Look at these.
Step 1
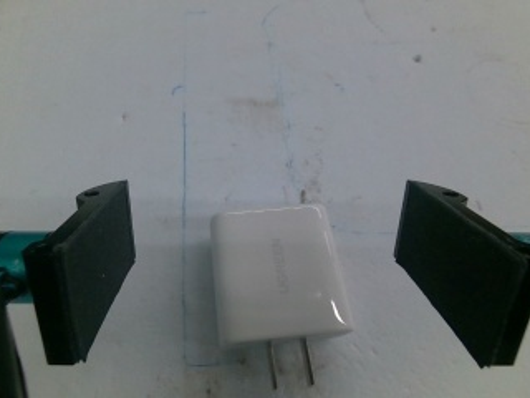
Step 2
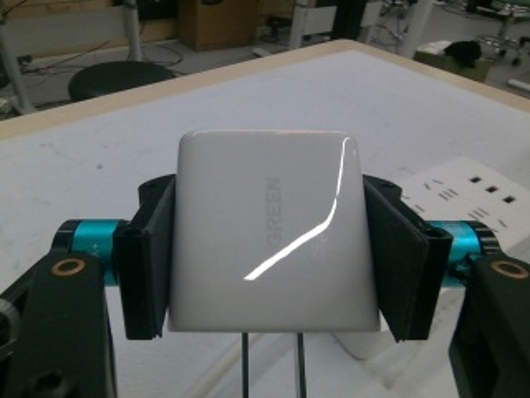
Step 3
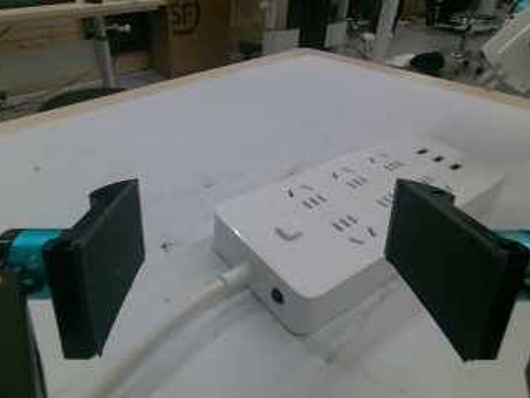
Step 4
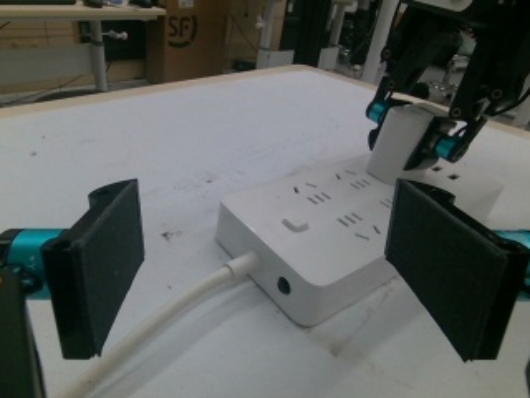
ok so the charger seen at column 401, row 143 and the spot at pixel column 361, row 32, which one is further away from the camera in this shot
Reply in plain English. The more distant is the spot at pixel column 361, row 32.
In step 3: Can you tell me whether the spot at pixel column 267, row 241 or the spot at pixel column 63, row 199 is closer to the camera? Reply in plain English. Going with the spot at pixel column 267, row 241.
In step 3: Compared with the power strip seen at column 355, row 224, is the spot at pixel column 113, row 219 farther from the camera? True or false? false
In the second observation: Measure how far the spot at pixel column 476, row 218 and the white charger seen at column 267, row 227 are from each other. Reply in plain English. It comes to 9.3 inches.
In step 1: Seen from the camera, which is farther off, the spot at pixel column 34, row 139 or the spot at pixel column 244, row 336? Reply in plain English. The spot at pixel column 34, row 139 is the farther one.
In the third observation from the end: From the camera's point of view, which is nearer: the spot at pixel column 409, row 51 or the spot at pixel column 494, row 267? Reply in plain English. The spot at pixel column 494, row 267 is the nearer one.
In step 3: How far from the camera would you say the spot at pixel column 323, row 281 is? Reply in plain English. Roughly 7.0 inches.
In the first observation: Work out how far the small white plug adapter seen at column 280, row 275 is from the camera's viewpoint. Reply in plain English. About 5.1 inches.
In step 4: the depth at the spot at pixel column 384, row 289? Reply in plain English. The depth is 8.5 inches.
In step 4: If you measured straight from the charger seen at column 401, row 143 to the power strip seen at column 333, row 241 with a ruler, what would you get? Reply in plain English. My estimate is 3.9 inches.
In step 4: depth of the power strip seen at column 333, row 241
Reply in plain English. I'd estimate 7.8 inches.
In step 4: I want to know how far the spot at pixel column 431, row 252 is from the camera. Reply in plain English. About 3.6 inches.
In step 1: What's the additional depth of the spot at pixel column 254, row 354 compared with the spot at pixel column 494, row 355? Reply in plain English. 2.5 inches behind.
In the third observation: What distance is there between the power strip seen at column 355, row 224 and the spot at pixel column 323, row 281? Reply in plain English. Estimated: 2.1 inches.
